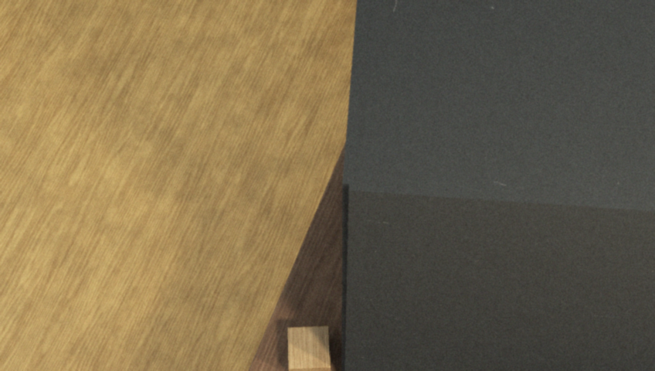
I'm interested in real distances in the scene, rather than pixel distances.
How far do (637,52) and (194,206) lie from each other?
4.662ft

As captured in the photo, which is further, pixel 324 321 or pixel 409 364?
pixel 324 321

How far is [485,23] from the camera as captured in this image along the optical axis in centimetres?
50.4

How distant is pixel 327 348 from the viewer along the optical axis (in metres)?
1.000

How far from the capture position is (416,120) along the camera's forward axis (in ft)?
1.577

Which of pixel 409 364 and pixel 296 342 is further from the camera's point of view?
pixel 296 342

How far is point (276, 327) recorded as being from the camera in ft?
3.476

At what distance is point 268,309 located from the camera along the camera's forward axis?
1.747 m

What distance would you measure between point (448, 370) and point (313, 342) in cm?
16.8

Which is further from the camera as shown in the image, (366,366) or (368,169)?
(366,366)

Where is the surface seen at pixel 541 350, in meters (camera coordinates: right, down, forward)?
(0.197, 0.152, 0.794)

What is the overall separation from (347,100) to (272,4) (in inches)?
12.25

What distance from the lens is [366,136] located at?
0.478m

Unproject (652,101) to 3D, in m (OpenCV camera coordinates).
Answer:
(0.182, -0.047, 0.483)

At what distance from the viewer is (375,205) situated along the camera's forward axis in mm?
484

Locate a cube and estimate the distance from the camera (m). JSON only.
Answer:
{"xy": [309, 348], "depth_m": 1.000}

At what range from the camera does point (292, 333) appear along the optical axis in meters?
1.007

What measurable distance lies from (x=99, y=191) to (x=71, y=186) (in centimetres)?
6.2
